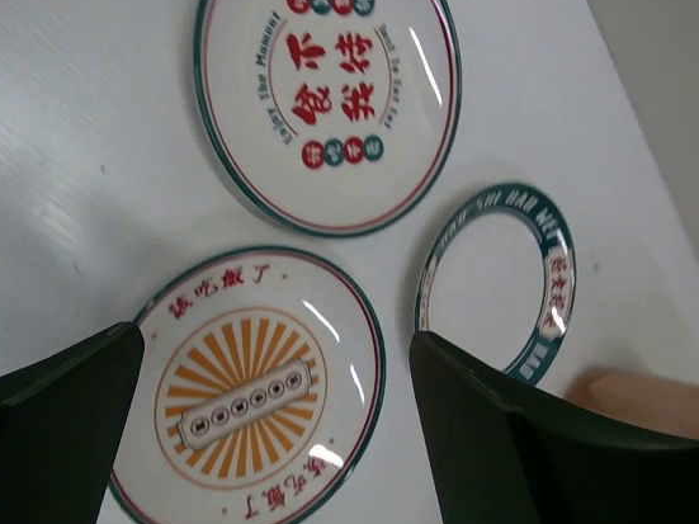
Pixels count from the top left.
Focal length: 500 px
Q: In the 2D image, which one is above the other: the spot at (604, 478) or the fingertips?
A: the fingertips
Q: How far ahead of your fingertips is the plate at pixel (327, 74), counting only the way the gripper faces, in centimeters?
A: 22.6
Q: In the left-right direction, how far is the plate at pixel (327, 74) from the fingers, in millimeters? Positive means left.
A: -27
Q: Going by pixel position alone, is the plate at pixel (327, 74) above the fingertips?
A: yes
